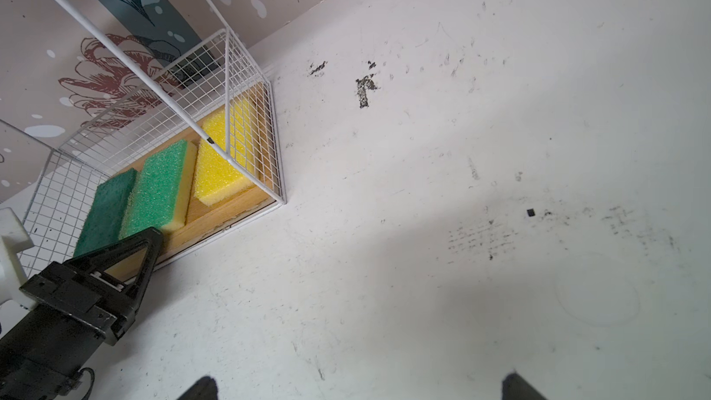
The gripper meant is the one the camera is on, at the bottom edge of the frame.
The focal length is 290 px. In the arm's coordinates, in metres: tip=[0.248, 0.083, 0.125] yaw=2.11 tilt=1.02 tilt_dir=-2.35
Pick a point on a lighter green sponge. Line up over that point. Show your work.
Lighter green sponge: at (159, 200)
Going straight down, the gripper lands at: (423, 391)
Error right in the picture ~ -0.279 m
Error up in the picture ~ 0.184 m
Picture right, in the arm's axes = (cos(yaw), sin(yaw)) = (cos(2.11), sin(2.11)) = (-0.513, 0.858)
Picture up, in the arm's axes = (-sin(yaw), cos(yaw)) = (-0.858, -0.513)
Move = error right * picture right + error up * picture up = -0.279 * (-0.513, 0.858) + 0.184 * (-0.858, -0.513) = (-0.015, -0.334) m
New position = tip + move = (0.248, 0.083) + (-0.015, -0.334) = (0.233, -0.251) m
Length of the move = sqrt((-0.015)**2 + (-0.334)**2) = 0.334 m
Lined up to begin with (within 0.02 m)? 0.334 >= 0.02, so no
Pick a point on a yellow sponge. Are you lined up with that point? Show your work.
Yellow sponge: at (219, 181)
Going straight down, the gripper lands at: (423, 391)
Error right in the picture ~ -0.188 m
Error up in the picture ~ 0.184 m
Picture right, in the arm's axes = (cos(yaw), sin(yaw)) = (cos(2.11), sin(2.11)) = (-0.513, 0.858)
Picture up, in the arm's axes = (-sin(yaw), cos(yaw)) = (-0.858, -0.513)
Move = error right * picture right + error up * picture up = -0.188 * (-0.513, 0.858) + 0.184 * (-0.858, -0.513) = (-0.061, -0.256) m
New position = tip + move = (0.248, 0.083) + (-0.061, -0.256) = (0.187, -0.173) m
Length of the move = sqrt((-0.061)**2 + (-0.256)**2) = 0.263 m
Lined up (within 0.02 m)? 0.263 >= 0.02, so no
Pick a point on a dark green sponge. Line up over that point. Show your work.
Dark green sponge: at (101, 229)
Going straight down, the gripper lands at: (423, 391)
Error right in the picture ~ -0.376 m
Error up in the picture ~ 0.169 m
Picture right, in the arm's axes = (cos(yaw), sin(yaw)) = (cos(2.11), sin(2.11)) = (-0.513, 0.858)
Picture up, in the arm's axes = (-sin(yaw), cos(yaw)) = (-0.858, -0.513)
Move = error right * picture right + error up * picture up = -0.376 * (-0.513, 0.858) + 0.169 * (-0.858, -0.513) = (0.048, -0.409) m
New position = tip + move = (0.248, 0.083) + (0.048, -0.409) = (0.296, -0.326) m
Length of the move = sqrt(0.048**2 + (-0.409)**2) = 0.412 m
Lined up to begin with (within 0.02 m)? 0.412 >= 0.02, so no
